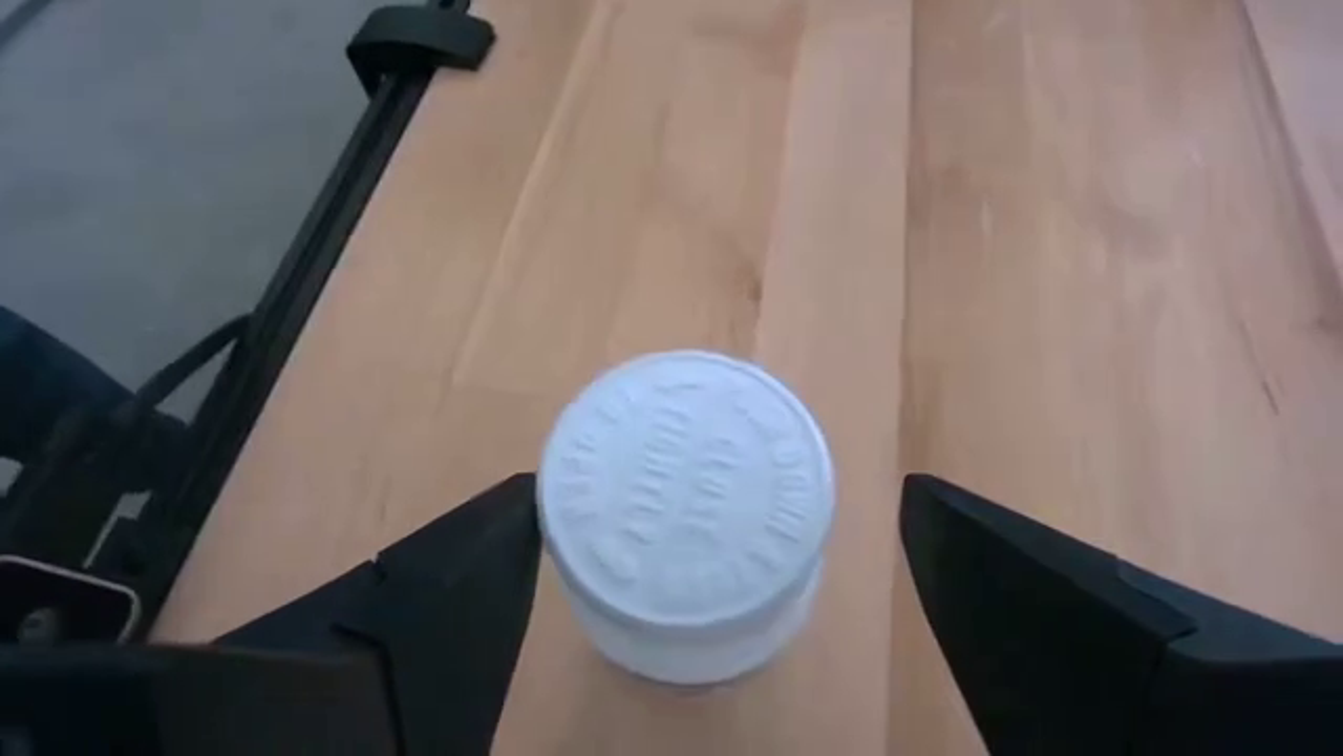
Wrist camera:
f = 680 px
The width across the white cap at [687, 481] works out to forty-one millimetres.
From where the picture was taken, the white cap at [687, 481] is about one hundred millimetres away.
